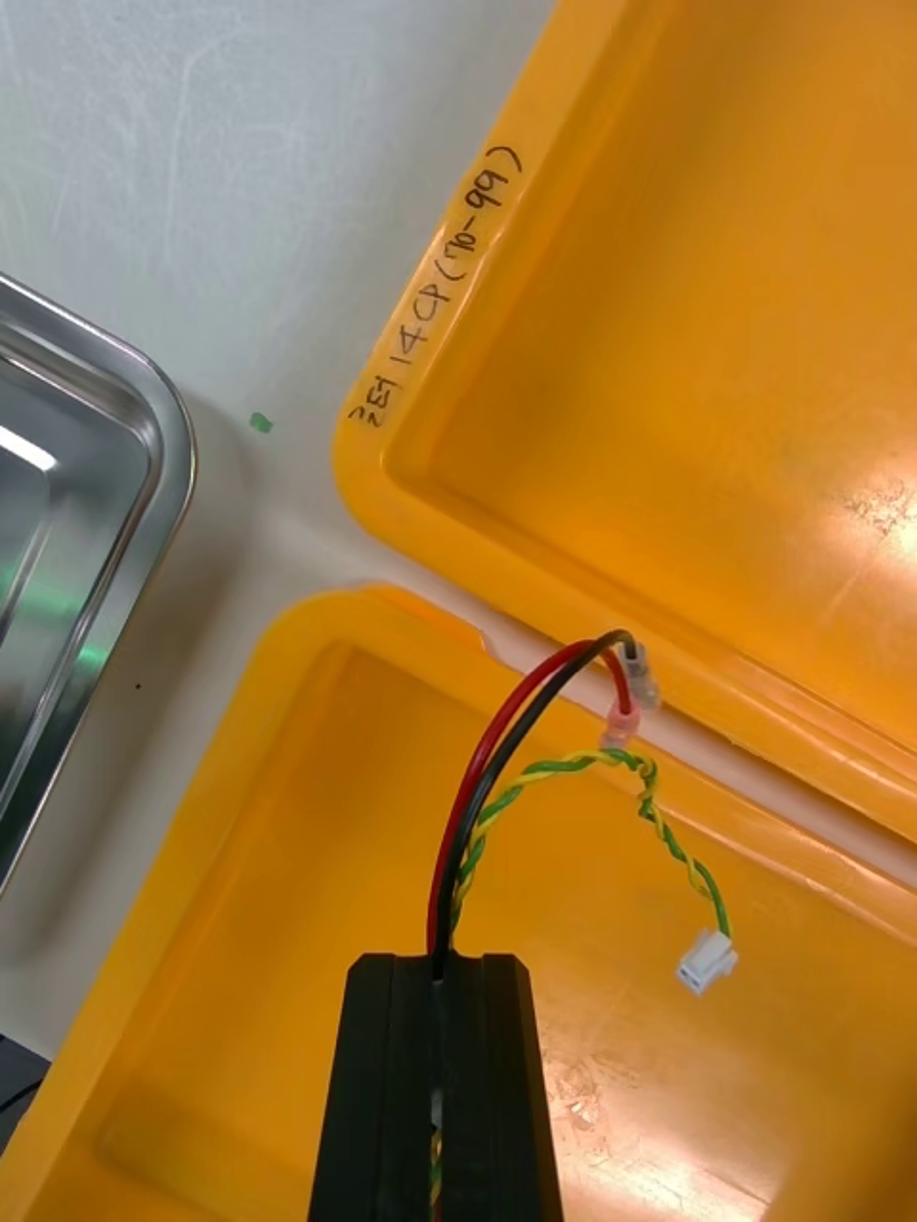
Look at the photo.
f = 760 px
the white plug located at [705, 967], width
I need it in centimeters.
1.6 centimetres
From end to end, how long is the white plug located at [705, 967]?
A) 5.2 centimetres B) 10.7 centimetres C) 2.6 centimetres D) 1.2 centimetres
C
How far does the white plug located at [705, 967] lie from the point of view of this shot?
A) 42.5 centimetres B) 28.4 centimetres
B
